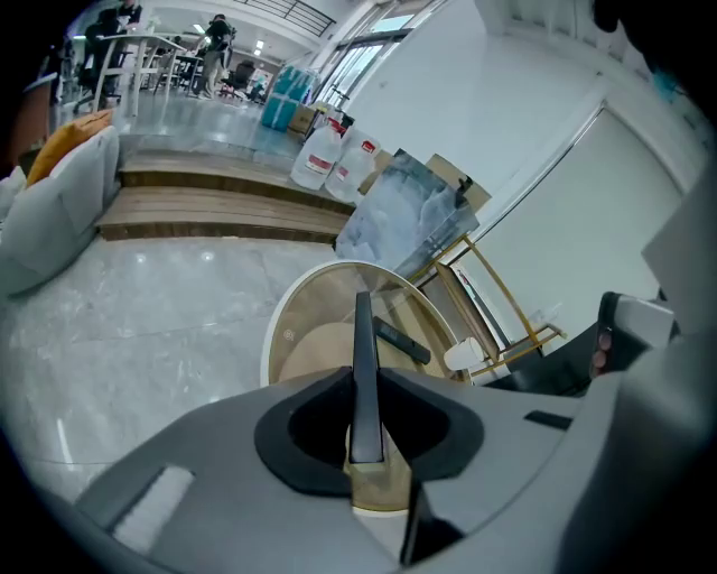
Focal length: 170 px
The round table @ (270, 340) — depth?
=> ~0.231 meters
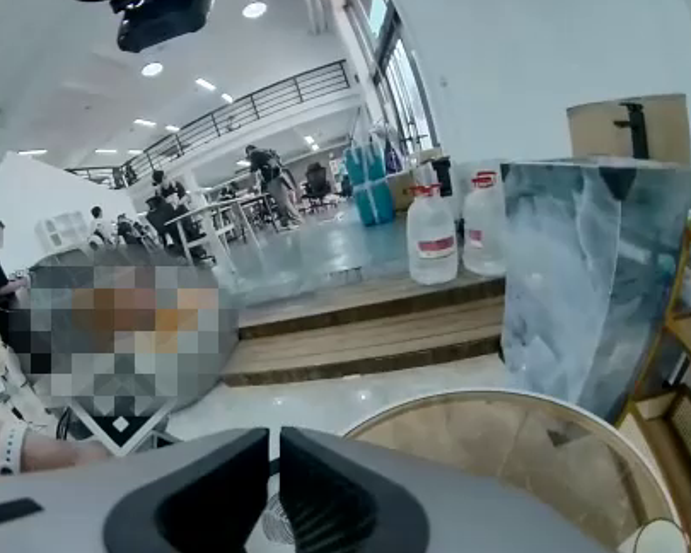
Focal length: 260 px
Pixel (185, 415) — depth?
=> ~1.055 meters
